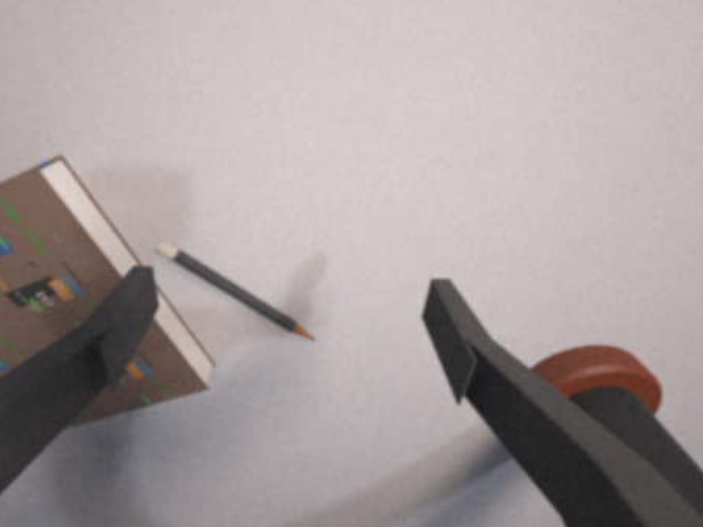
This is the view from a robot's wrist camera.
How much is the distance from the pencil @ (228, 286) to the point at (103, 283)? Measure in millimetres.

70 mm

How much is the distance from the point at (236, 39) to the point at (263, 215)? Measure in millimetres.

89 mm

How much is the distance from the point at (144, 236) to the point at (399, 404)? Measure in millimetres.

224 mm

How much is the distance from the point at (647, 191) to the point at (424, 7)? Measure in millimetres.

158 mm

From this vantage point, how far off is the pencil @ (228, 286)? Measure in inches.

8.7 in

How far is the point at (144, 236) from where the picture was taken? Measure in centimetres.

20.4 cm

